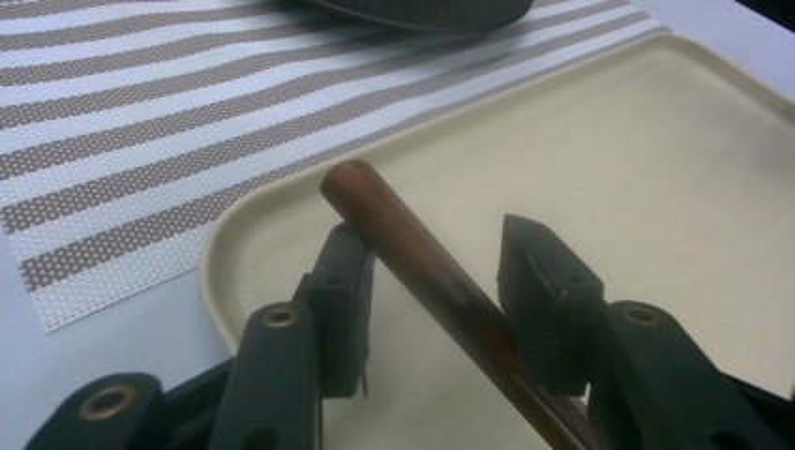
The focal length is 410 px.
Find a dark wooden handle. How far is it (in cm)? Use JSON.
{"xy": [357, 192], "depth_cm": 8.9}
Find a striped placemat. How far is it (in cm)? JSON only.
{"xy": [177, 100], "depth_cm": 17.0}
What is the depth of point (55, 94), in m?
0.157
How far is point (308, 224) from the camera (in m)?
0.147
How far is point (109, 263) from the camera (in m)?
0.126
